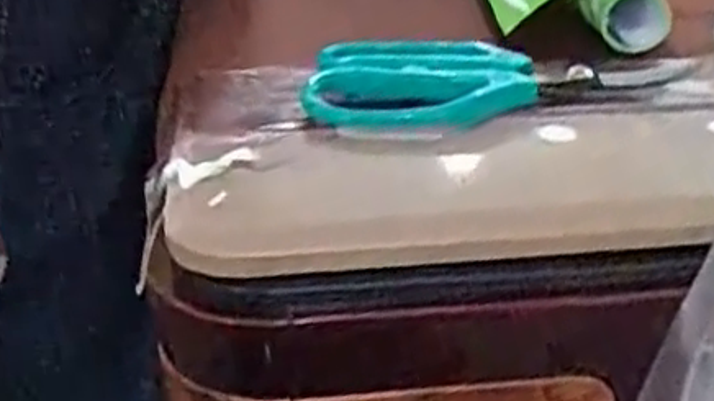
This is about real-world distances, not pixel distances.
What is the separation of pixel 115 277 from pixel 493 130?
62.1 centimetres

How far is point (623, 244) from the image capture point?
1.052ft

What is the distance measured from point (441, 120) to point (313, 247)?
85 mm

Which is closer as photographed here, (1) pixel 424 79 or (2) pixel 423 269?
(2) pixel 423 269

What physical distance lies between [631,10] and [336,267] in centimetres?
20.1

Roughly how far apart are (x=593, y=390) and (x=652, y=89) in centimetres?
12.1

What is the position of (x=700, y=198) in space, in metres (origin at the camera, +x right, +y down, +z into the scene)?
(0.107, 0.000, 0.330)

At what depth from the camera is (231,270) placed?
12.28 inches

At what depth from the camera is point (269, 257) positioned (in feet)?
1.014

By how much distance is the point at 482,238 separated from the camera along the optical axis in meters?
0.316

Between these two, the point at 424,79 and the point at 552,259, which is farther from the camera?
the point at 424,79

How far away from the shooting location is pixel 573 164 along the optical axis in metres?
0.359

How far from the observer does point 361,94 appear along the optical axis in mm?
379

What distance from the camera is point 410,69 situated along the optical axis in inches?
15.09

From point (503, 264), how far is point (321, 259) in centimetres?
5.5

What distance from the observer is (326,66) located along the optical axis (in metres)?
0.395

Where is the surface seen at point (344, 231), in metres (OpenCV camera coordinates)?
(-0.004, 0.009, 0.312)

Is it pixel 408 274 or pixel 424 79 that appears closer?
pixel 408 274

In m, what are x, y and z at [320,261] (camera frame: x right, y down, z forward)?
(-0.011, 0.018, 0.312)

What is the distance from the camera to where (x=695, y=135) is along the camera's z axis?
0.364 m

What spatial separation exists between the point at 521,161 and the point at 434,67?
0.049 meters
